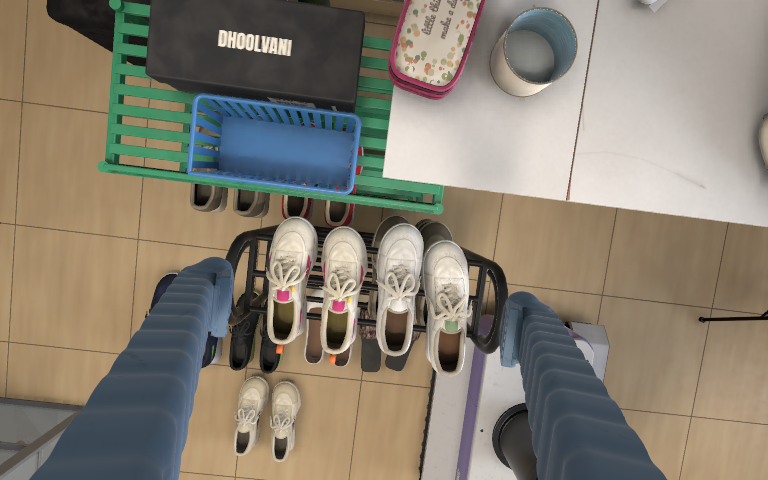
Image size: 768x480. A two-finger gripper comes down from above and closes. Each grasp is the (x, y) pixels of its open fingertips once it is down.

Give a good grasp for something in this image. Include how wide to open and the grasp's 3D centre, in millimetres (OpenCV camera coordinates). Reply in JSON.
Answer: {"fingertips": [[492, 90], [519, 68]], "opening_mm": 42, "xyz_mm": [147, -193, 504]}

